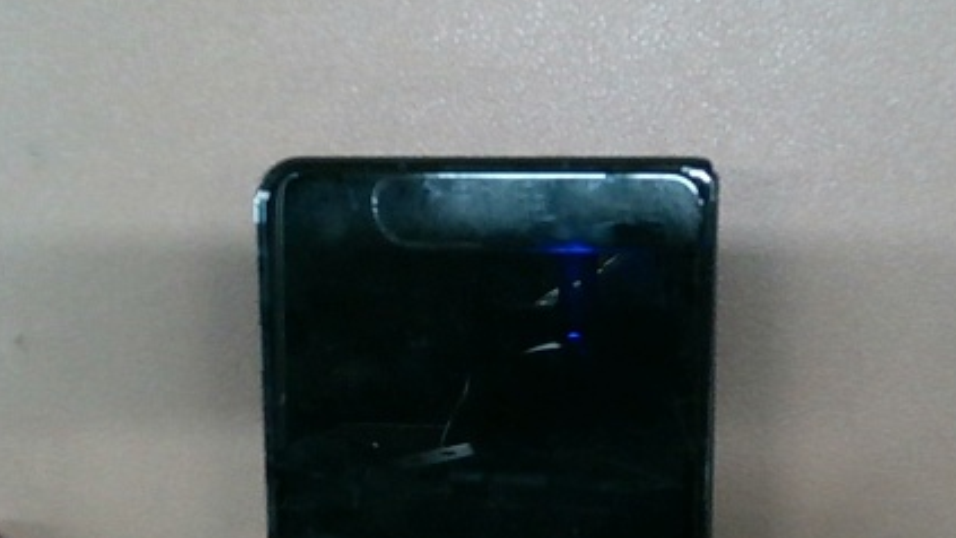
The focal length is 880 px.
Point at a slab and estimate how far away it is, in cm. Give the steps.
Pixel: (489, 462)
Opposite edges: (267, 491), (710, 491)
Span in the image = 710 − 267 = 443 px
Real span ≈ 6.9 cm
Distance = focal length × real span ÷ span in the image = 880 × 6.9 ÷ 443 = 13.7 cm
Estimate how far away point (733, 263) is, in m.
0.143
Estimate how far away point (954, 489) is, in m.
0.147
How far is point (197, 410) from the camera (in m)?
0.148
